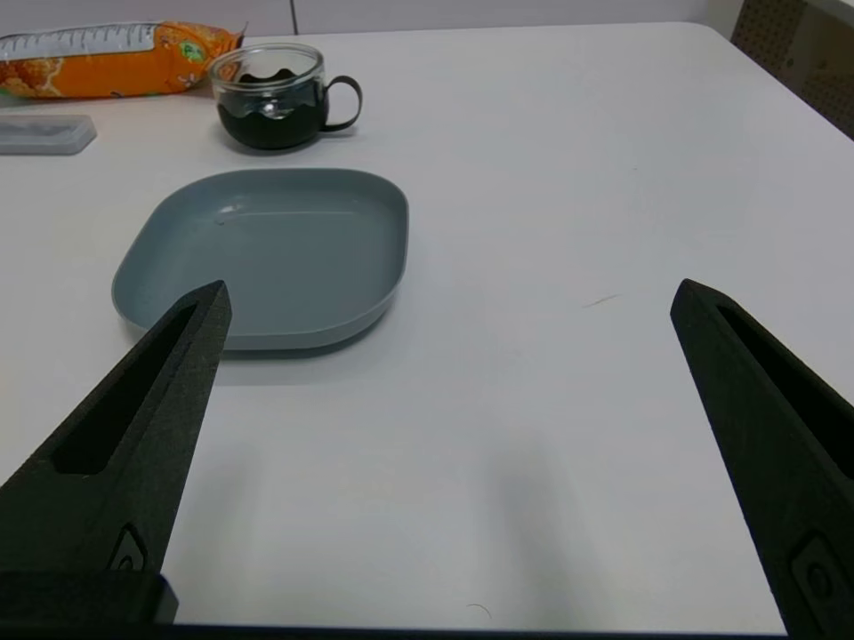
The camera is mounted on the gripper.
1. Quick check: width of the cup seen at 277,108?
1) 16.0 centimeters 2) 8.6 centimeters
2
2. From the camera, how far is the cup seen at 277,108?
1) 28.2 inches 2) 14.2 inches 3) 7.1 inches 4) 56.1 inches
2
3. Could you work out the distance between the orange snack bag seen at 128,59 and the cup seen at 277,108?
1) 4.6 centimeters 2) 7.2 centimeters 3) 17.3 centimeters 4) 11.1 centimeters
3
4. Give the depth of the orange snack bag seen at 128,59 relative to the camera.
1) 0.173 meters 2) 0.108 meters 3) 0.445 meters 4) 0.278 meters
3
